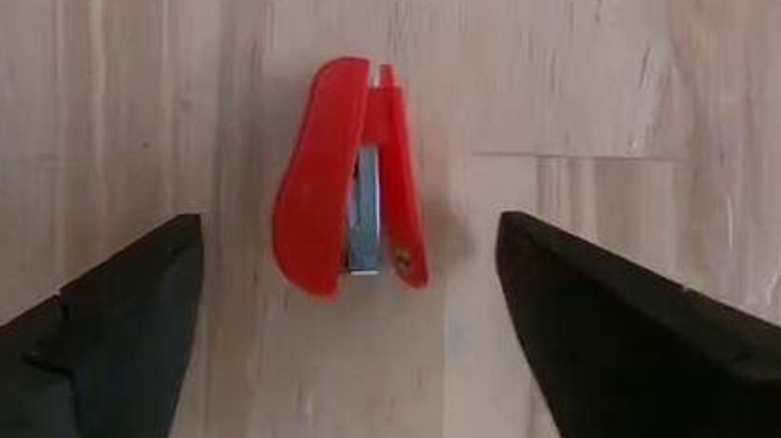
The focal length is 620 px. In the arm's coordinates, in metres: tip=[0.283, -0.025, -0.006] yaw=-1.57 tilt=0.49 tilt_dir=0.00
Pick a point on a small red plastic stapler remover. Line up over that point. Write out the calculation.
Small red plastic stapler remover: pixel (347, 194)
Where the gripper would land: (360, 234)
Error right in the image: about -0.003 m
Error up in the image: about 0.007 m
Image right, in the arm's axes = (cos(yaw), sin(yaw)) = (cos(-1.57), sin(-1.57)) = (0.001, -1.000)
Image up, in the arm's axes = (-sin(yaw), cos(yaw)) = (1.000, 0.001)
Move = error right * image right + error up * image up = -0.003 * (0.001, -1.000) + 0.007 * (1.000, 0.001) = (0.007, 0.003) m
Goal = tip + move = (0.283, -0.025) + (0.007, 0.003) = (0.290, -0.022) m
Length of the move = sqrt(0.007^2 + 0.003^2) = 0.008 m
Lined up before the move (within 0.02 m)? 0.008 < 0.02, so yes
